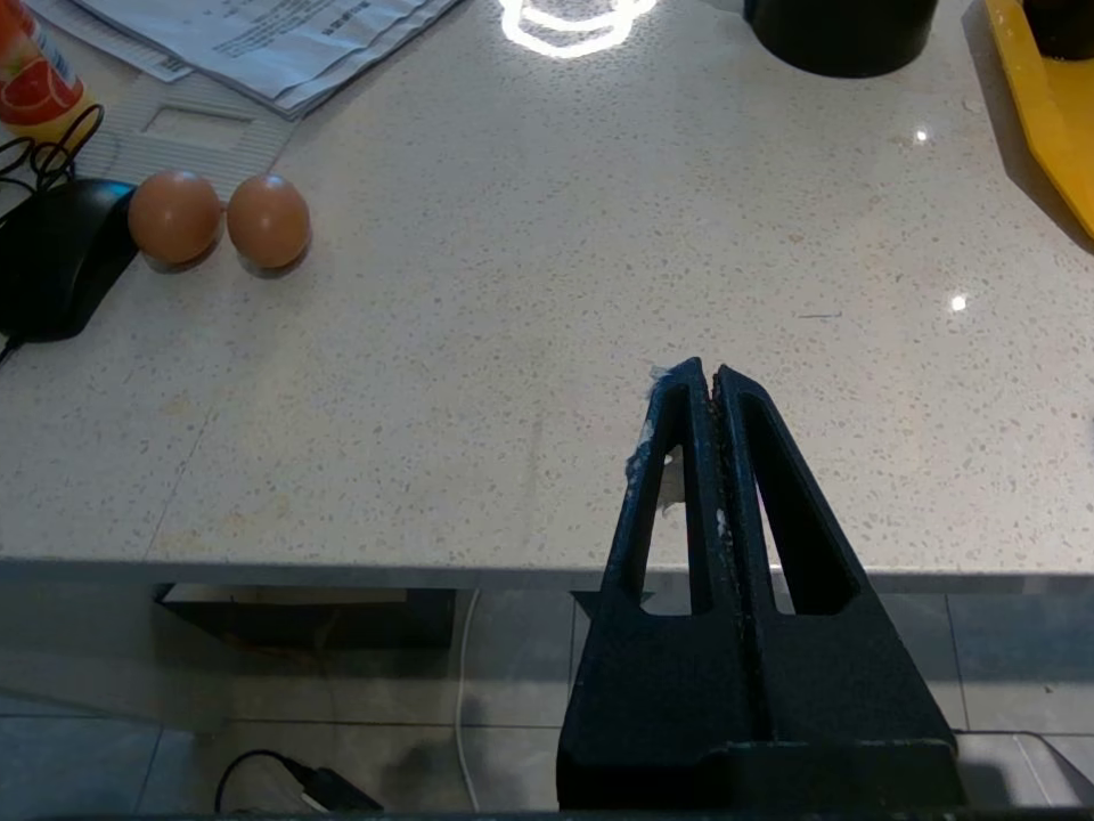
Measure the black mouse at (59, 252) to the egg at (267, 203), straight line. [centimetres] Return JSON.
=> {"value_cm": 13.0}
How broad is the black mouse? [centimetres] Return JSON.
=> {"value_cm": 7.3}
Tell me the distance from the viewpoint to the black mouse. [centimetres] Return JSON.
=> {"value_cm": 42.8}
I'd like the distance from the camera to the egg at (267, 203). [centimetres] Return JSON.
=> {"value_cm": 42.3}
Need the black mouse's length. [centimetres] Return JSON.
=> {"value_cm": 11.0}
